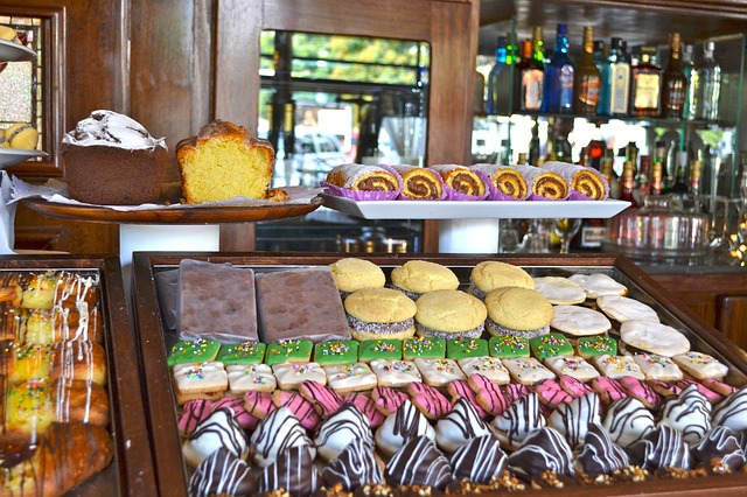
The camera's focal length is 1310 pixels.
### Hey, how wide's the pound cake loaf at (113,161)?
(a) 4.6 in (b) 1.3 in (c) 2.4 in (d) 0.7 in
a

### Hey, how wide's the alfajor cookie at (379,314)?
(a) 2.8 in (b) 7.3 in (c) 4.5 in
a

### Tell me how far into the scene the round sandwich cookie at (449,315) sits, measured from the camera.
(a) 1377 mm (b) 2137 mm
a

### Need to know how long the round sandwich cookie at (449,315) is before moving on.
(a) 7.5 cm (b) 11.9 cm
a

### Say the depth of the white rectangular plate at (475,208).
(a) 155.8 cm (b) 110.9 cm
a

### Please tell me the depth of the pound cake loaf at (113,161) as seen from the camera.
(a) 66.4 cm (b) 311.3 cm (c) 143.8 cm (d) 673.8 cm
c

